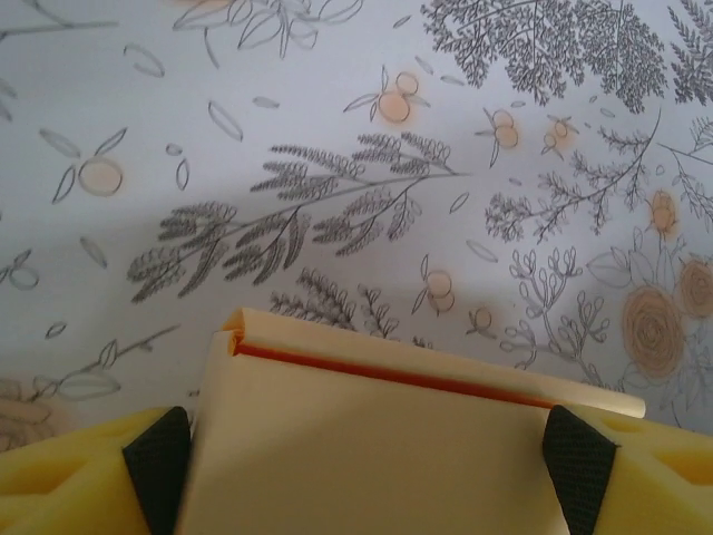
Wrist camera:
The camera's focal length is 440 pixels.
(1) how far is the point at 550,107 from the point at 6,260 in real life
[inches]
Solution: 7.3
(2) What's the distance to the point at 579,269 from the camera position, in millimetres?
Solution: 168
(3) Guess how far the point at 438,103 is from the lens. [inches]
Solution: 6.0
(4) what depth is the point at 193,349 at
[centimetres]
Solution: 10.8
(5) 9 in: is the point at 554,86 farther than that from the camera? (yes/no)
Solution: No.
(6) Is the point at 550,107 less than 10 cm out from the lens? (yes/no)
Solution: No.
